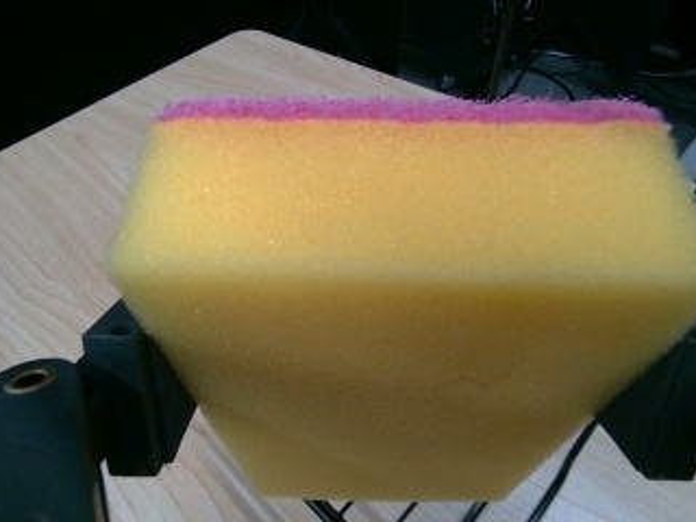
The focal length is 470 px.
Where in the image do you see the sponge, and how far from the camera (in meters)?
(418, 294), 0.045 meters

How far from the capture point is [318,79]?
45.3 centimetres

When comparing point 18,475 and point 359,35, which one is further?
point 359,35

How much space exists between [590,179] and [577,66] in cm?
195.6

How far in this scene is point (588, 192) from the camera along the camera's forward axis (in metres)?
0.047

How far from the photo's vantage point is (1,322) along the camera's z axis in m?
0.289

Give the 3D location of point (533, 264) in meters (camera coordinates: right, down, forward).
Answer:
(0.017, 0.000, 0.043)

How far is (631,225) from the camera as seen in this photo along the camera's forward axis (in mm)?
45

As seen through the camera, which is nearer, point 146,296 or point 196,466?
point 146,296

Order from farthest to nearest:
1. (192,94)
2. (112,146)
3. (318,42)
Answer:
(318,42) → (192,94) → (112,146)

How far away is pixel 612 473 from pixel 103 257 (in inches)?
12.57

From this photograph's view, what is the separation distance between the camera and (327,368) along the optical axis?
0.191 feet

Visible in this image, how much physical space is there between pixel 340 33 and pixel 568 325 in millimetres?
1468

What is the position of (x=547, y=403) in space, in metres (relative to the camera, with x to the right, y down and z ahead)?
(0.027, 0.019, 0.064)

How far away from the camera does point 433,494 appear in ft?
0.351

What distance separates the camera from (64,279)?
308 mm

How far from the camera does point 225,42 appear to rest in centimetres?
51.8
